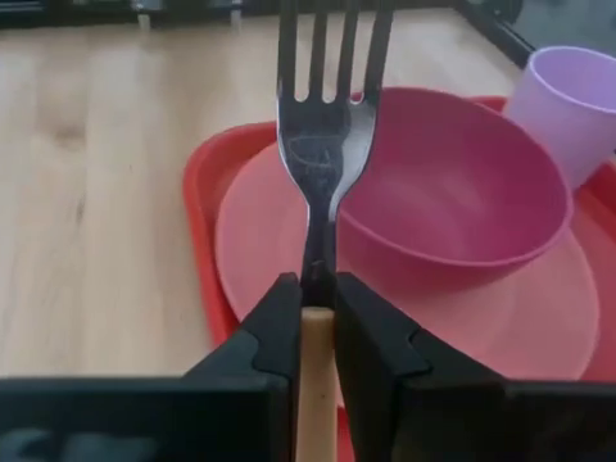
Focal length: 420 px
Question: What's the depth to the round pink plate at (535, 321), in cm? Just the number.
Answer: 27.0

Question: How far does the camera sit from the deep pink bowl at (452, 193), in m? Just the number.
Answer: 0.300

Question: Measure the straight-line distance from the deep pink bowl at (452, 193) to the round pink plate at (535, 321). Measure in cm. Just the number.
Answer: 9.8

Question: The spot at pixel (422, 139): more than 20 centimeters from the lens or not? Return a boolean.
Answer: true

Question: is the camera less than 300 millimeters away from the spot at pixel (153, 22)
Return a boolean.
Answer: false

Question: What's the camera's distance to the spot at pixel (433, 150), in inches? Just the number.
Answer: 12.0

